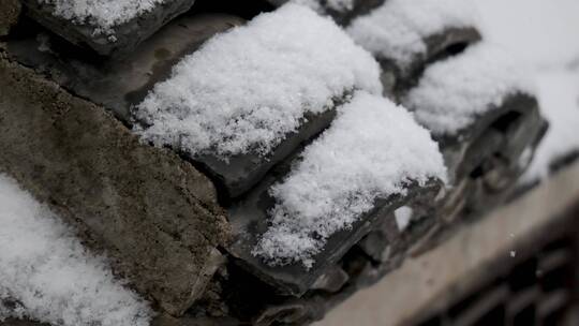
Estimate the camera's range to the snow on roof tile at pixel <255, 84>. Measure in centimetres. A rough figure will do. Don't use digits.
Eighty-five centimetres.
Estimate the camera's range to the point at <2, 233>. Measure in centimetres. A rough figure will do. Don't use digits.
Eighty-five centimetres.
Estimate the camera's range to the point at <125, 11>. Measure in centimetres. A rough figure will do. Don't use digits.
Eighty centimetres.
Estimate the camera's range to the point at <476, 165>. Measure in centimetres. A rough figure will do. Don't use digits.
One hundred eight centimetres.
